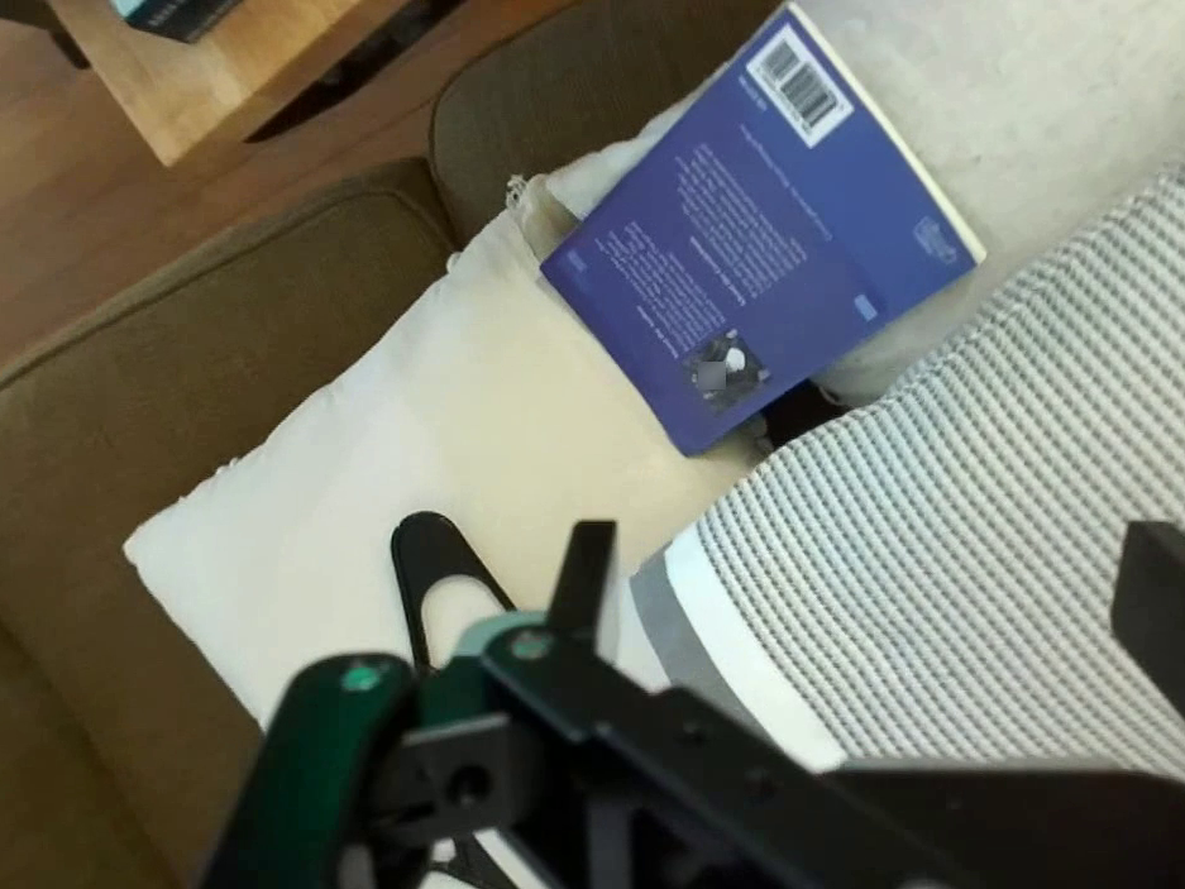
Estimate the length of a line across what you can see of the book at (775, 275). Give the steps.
Actual span ≈ 15.3 cm
Edges: (667, 134), (838, 356)
Span in the image = sqrt((838 - 667)^2 + (356 - 134)^2) = 280 px
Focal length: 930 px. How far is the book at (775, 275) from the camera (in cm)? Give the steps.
Depth = focal length * actual span / span in the image = 930 * 15.3 / 280 = 50.8 cm
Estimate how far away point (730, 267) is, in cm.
52.6
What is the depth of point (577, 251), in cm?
56.9
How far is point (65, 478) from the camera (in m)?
0.790
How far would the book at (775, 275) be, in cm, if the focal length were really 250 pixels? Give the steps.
Depth = focal length * actual span / span in the image = 250 * 15.3 / 280 = 13.7 cm
